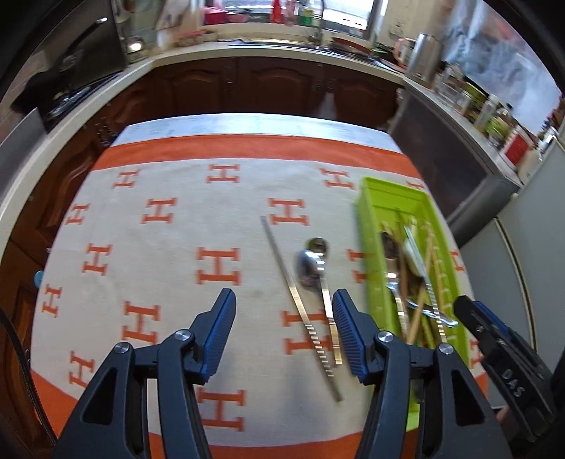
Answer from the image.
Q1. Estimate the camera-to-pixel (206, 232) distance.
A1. 25.0 cm

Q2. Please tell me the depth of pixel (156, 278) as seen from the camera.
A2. 21.2 cm

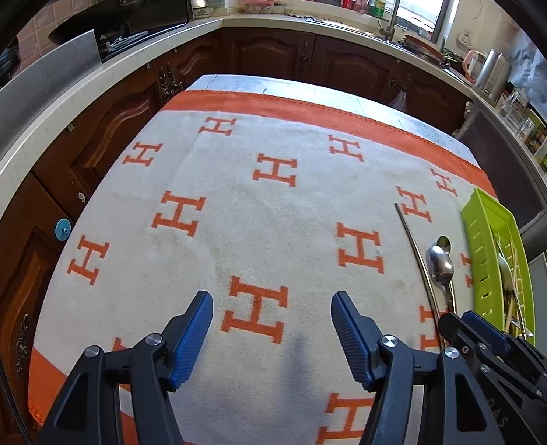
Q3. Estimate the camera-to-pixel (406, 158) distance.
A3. 29.4 cm

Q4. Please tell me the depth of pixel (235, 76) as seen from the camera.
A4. 41.3 cm

